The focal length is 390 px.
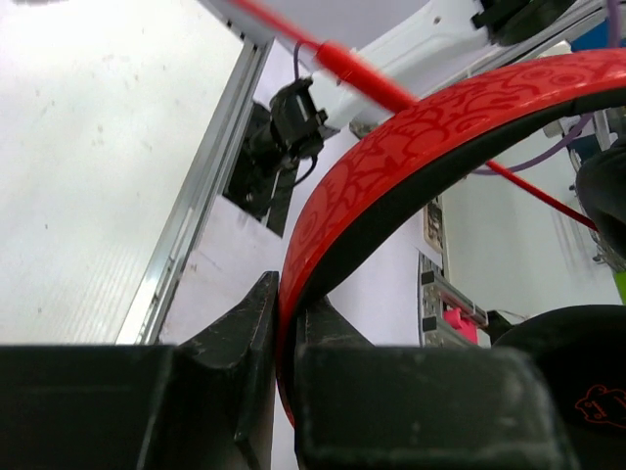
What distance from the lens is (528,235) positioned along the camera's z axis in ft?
7.77

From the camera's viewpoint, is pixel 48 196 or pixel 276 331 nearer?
pixel 276 331

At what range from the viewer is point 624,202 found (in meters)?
0.10

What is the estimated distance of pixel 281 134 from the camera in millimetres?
508

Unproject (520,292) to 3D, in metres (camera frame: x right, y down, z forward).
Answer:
(1.250, 0.311, 2.214)

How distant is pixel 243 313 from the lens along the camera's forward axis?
99mm

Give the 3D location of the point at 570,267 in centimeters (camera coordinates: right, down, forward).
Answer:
(145.4, 15.9, 208.4)

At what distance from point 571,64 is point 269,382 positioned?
10.1 centimetres

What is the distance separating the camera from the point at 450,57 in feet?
1.34

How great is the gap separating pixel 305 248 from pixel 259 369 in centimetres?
3.1

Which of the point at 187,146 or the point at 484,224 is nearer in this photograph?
the point at 187,146

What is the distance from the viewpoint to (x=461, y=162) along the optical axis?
0.273 feet

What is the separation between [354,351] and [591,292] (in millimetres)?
2424

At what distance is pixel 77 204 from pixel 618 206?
1.361 feet

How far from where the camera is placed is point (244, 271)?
19.50 inches

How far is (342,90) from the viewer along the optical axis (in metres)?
0.45

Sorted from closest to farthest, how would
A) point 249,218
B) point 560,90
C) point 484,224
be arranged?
point 560,90 → point 249,218 → point 484,224

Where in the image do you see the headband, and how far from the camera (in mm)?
(421, 137), 86 mm
